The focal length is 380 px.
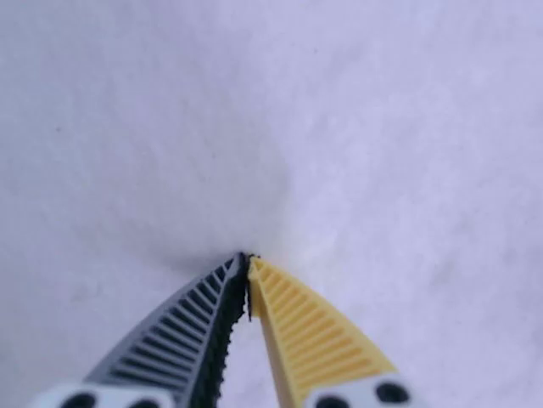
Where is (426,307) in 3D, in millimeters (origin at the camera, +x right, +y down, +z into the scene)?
(52, 34, 129)

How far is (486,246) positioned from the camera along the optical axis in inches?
4.92

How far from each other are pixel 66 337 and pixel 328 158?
0.340 ft

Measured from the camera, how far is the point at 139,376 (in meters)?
0.07

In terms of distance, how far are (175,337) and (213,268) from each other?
0.04 m

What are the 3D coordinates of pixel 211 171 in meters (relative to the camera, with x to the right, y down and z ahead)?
(-0.018, -0.010, 0.117)

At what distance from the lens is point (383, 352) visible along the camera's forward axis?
132 millimetres

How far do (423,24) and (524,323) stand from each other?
0.342ft

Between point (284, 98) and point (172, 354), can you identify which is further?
point (284, 98)

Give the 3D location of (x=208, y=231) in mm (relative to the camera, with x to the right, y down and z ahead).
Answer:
(-20, 8, 121)

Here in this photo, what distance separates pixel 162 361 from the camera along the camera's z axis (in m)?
0.08

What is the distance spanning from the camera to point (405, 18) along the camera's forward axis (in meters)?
0.11

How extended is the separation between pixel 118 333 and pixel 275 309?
6.1 cm

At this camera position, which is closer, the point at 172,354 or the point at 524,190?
the point at 172,354

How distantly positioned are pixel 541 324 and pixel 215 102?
13.2cm

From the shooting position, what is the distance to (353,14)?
4.29 inches

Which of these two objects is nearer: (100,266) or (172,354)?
(172,354)

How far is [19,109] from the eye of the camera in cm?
11.0

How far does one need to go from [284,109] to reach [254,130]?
0.01 metres

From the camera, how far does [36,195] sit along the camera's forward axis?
0.12 m

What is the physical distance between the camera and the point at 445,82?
0.11 m
